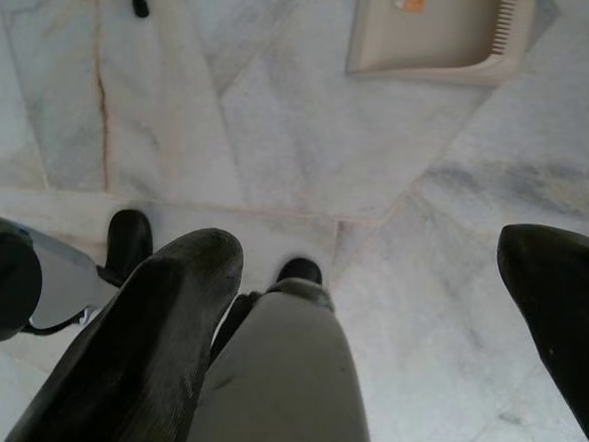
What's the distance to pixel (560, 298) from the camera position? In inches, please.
2.9 inches.
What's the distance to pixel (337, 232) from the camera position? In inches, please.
25.2 inches.
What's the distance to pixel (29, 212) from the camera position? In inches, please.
26.5 inches.
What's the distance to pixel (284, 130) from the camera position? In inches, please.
25.4 inches.
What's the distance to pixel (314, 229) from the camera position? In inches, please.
25.3 inches.
